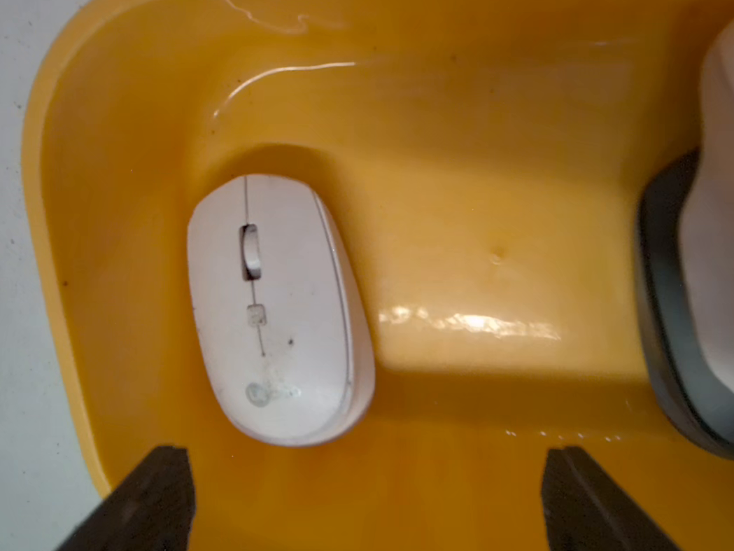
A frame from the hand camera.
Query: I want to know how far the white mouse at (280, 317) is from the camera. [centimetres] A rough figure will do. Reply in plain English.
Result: In camera coordinates, the white mouse at (280, 317) has a depth of 16 centimetres.
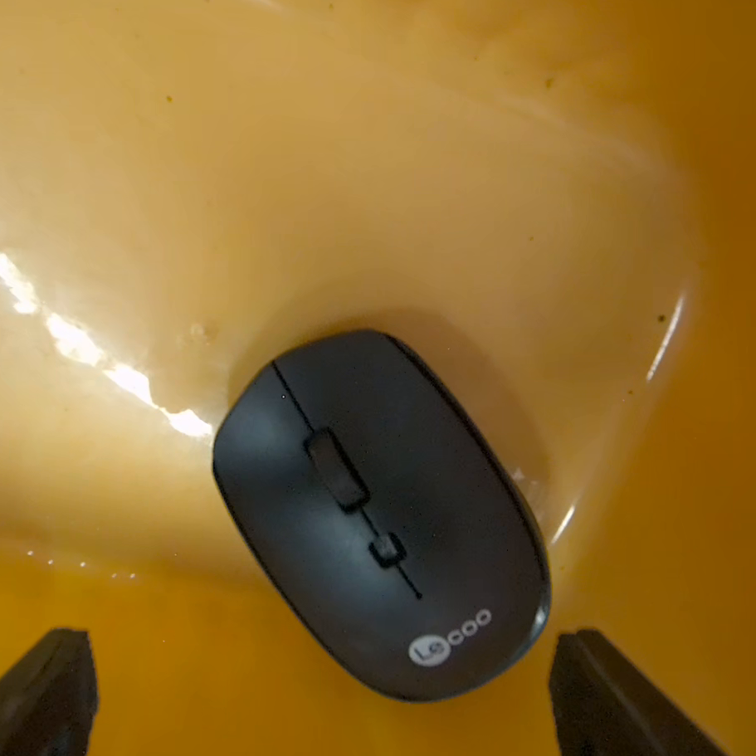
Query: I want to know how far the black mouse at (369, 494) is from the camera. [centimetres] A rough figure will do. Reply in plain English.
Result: In camera coordinates, the black mouse at (369, 494) has a depth of 13 centimetres.
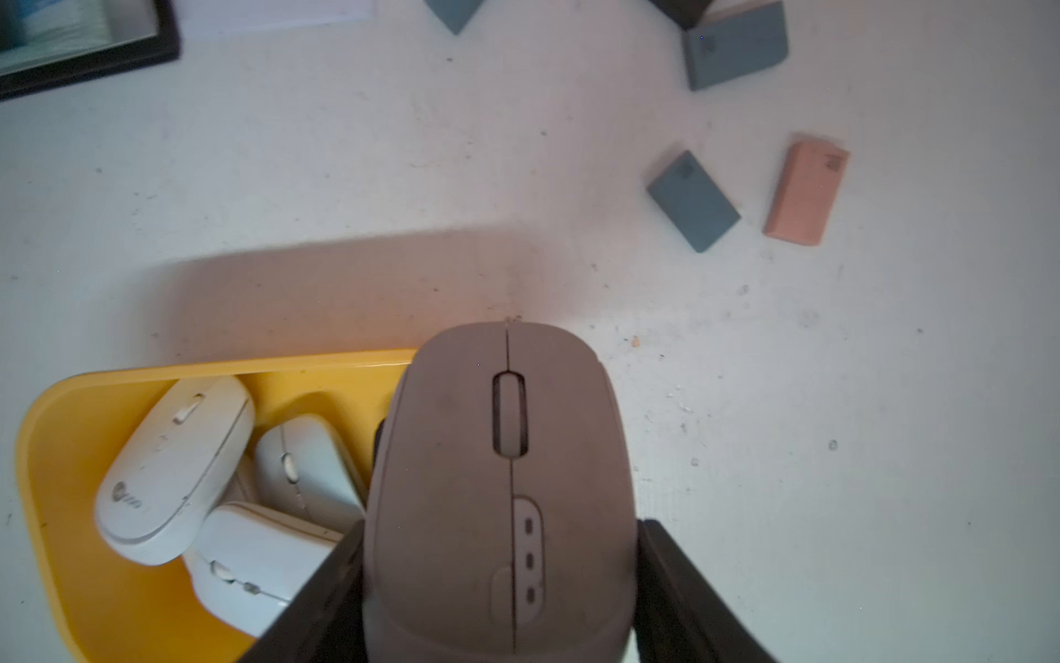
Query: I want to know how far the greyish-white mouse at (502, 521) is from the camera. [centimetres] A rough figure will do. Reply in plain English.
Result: In camera coordinates, the greyish-white mouse at (502, 521) has a depth of 8 centimetres.
